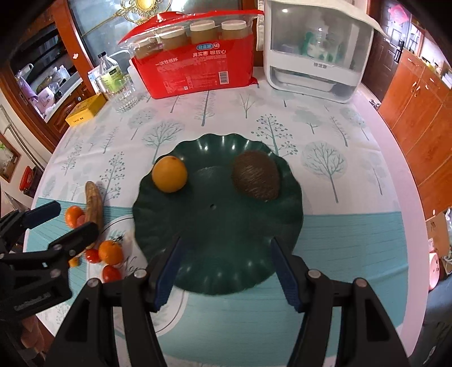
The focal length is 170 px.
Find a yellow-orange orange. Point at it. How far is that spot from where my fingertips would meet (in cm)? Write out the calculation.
Where the fingertips would meet: pixel (228, 241), depth ≈ 12.9 cm
Yellow-orange orange: pixel (169, 174), depth ≈ 22.7 cm
Ahead = object depth − fingertip depth = 22.7 − 12.9 = 9.8 cm
Right of the fingertips ≈ -7.9 cm
Down from the fingertips ≈ -6.3 cm
Distance = √(ahead² + right² + down²) = √(9.8² + (-7.9)² + (-6.3)²) = 14.1 cm
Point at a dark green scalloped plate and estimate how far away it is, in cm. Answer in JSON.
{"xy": [220, 226], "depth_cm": 23.1}
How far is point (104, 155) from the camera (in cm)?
33.1
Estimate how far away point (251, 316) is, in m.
0.181
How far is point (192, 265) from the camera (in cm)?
20.6
